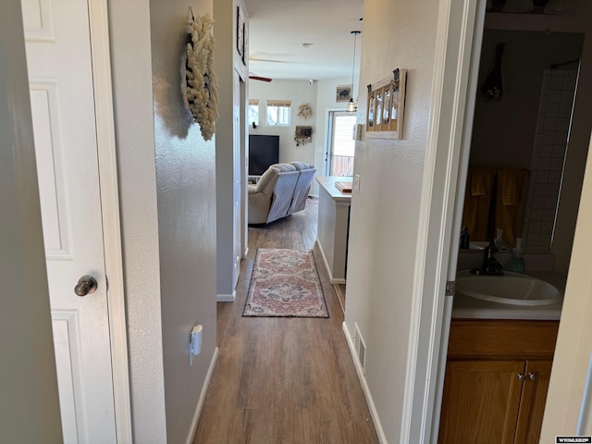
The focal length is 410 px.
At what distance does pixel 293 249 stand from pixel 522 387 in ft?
12.5

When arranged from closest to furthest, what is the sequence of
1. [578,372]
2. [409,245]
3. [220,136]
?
1. [578,372]
2. [409,245]
3. [220,136]

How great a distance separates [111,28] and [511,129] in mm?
1727

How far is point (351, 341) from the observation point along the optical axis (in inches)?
111

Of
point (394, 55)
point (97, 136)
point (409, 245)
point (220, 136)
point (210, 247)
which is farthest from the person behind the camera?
point (220, 136)

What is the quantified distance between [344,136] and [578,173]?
7232 mm

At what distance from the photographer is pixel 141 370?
4.83 ft

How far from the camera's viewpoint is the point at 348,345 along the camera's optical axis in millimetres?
2879

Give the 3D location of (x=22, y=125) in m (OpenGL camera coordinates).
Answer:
(-0.34, 0.12, -0.52)

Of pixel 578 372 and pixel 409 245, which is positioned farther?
pixel 409 245

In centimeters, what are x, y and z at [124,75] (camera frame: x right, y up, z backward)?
(-52, 45, -127)

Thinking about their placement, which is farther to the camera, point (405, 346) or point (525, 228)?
point (525, 228)

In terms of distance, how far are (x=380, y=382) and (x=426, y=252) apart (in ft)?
2.92

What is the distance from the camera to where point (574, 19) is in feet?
6.06

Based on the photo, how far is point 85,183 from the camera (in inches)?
52.0

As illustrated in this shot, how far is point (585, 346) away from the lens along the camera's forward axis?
2.19ft

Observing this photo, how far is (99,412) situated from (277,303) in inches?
84.5

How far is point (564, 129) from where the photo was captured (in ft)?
6.36

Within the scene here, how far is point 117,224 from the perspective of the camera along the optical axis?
1350 millimetres

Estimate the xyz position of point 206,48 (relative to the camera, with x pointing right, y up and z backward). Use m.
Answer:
(-0.35, 0.68, -1.62)

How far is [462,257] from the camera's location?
2.02 m

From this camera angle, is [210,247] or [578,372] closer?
[578,372]

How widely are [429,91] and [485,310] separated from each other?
2.77 feet
